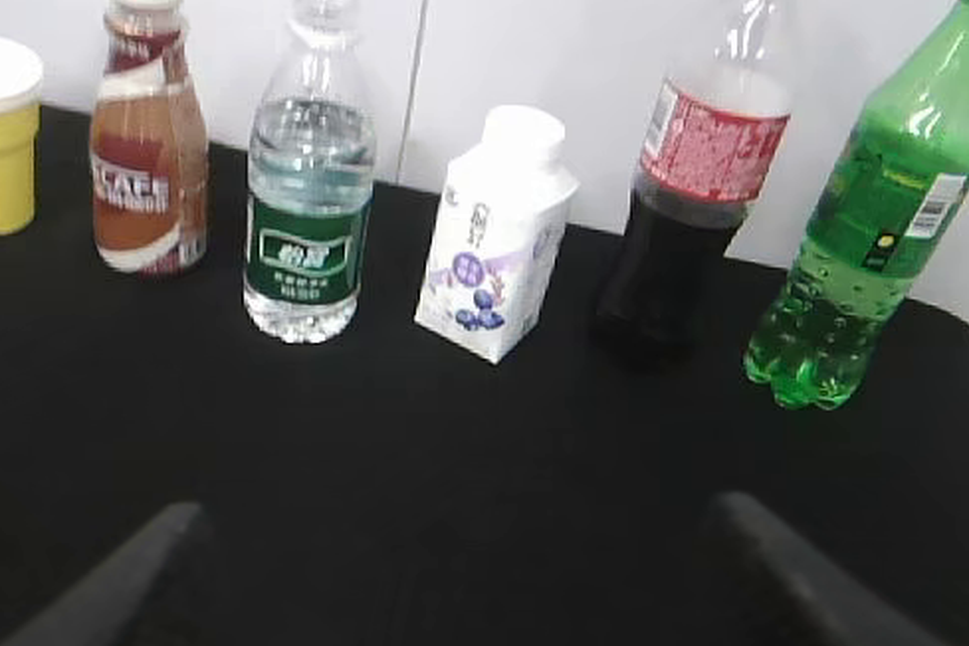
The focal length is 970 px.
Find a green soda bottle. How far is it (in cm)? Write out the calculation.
Position in the image: (866, 181)
Opposite edges: (844, 149), (957, 206)
Size in pixels = √((957 - 844)² + (206 - 149)²) = 127 px
Actual size ≈ 5.6 cm
Depth = focal length · actual size / size in pixels = 970 · 5.6 / 127 = 42.8 cm
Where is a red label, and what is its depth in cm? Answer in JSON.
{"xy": [686, 181], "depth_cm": 45.7}
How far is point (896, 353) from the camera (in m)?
0.591
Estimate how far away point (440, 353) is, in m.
0.506
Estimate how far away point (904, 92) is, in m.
0.434
